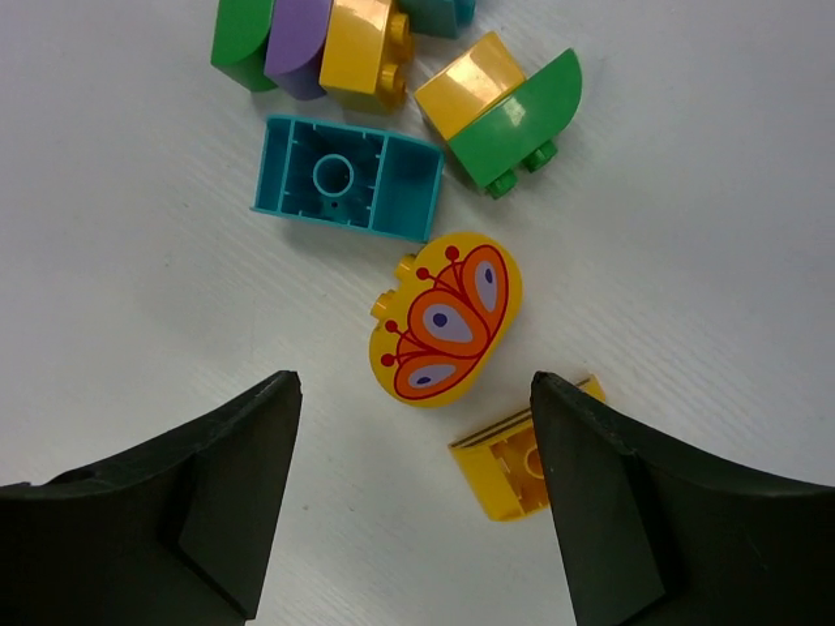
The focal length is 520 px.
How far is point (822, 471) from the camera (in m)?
0.19
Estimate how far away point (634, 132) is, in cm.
18.6
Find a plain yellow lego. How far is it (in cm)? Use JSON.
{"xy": [369, 46], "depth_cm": 16.3}
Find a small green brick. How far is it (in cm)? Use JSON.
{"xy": [512, 136], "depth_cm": 16.1}
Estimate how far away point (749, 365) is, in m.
0.19
